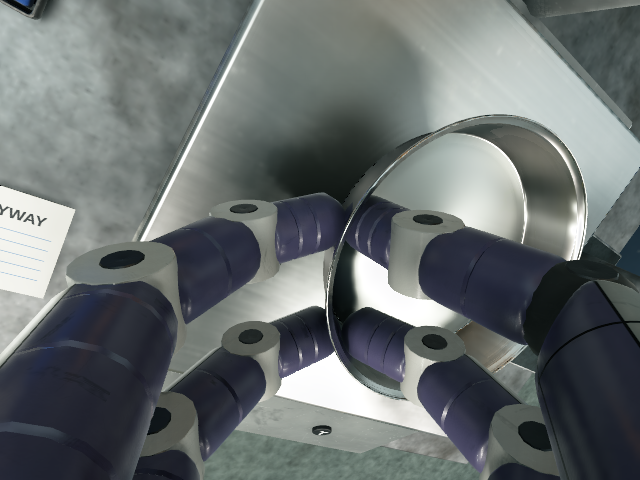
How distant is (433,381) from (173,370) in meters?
0.170

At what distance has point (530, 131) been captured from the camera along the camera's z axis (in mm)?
188

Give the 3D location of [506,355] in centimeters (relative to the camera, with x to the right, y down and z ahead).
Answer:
(10.7, 6.7, 24.1)

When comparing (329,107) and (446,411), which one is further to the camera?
(329,107)

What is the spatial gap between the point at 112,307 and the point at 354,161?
183 millimetres

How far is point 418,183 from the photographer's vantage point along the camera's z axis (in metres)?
0.209

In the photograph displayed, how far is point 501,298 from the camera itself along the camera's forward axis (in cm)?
11.8

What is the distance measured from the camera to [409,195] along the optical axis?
20.9cm

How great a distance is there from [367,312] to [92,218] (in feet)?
0.747

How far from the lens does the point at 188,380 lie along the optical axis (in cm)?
15.8

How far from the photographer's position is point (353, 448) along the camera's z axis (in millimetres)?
433

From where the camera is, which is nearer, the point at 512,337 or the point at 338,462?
the point at 512,337

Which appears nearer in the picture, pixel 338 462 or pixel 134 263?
pixel 134 263

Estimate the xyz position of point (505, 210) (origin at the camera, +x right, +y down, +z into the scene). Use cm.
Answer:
(10.5, -1.7, 23.7)

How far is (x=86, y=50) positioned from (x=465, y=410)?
0.303 meters

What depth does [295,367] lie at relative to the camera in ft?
0.620

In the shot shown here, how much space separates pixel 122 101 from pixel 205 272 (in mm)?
221

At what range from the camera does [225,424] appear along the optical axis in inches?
6.01

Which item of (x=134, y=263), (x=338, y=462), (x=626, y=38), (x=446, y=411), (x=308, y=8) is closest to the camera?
(x=134, y=263)

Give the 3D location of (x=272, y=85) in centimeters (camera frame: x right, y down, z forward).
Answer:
(-2.5, -8.1, 22.1)

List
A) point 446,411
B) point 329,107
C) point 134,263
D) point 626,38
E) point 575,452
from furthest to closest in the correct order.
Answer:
point 626,38, point 329,107, point 446,411, point 134,263, point 575,452

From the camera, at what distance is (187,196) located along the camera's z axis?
22.7cm

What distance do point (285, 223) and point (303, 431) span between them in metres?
0.292
